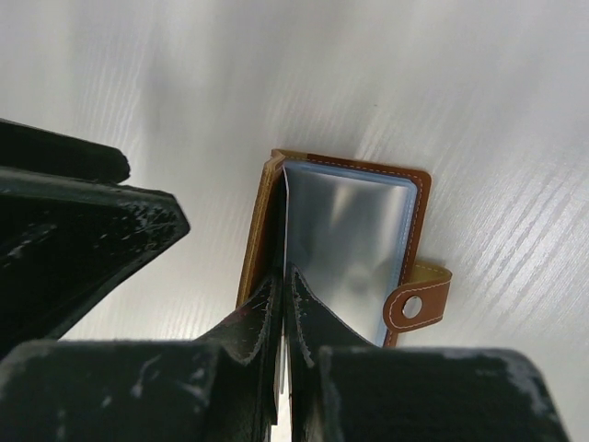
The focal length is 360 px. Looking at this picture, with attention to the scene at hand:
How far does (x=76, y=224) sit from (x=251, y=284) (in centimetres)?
8.2

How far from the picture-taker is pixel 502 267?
0.158 m

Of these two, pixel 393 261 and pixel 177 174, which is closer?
pixel 393 261

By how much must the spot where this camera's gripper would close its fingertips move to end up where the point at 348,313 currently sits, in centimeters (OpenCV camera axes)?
(3.1, 2.5, 3.3)

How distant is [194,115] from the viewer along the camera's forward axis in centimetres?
19.1

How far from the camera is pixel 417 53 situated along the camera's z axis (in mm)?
151

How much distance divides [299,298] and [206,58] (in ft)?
0.455

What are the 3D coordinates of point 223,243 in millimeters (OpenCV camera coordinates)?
(-40, 11, 202)

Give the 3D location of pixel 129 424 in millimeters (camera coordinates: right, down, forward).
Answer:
(-14, 16, 29)

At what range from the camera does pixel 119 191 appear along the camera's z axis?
9.8cm

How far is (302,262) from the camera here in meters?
0.178

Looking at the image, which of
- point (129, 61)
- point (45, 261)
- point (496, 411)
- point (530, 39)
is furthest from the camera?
point (129, 61)

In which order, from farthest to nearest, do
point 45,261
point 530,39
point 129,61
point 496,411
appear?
point 129,61, point 530,39, point 45,261, point 496,411

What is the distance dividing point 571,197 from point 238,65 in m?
0.158

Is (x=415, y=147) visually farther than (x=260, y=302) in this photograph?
Yes

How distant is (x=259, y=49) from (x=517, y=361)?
17.3cm

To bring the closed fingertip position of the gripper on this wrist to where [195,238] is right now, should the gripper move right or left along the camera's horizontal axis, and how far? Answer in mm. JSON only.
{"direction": "left", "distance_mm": 53}

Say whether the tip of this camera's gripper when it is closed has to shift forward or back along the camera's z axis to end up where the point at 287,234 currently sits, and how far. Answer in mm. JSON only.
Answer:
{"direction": "forward", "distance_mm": 23}

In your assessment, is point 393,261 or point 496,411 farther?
point 393,261

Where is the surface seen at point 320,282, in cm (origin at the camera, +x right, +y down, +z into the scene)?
(1.3, 2.9, 18.1)

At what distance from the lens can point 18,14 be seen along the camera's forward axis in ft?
0.705

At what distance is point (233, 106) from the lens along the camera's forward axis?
0.599 ft

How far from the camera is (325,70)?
16.4 cm

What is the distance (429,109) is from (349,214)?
0.057m

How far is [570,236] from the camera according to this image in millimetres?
147

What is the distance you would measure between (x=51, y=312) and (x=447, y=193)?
15.1 cm

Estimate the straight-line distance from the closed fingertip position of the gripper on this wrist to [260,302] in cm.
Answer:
4.8
